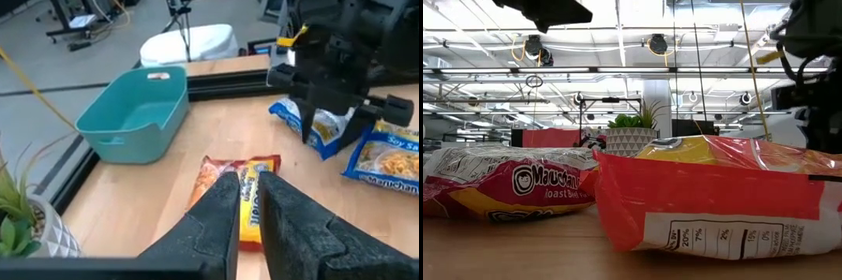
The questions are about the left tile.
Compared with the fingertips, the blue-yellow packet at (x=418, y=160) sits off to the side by 21.6 cm right.
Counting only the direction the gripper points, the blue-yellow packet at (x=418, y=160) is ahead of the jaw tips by 26.3 cm.
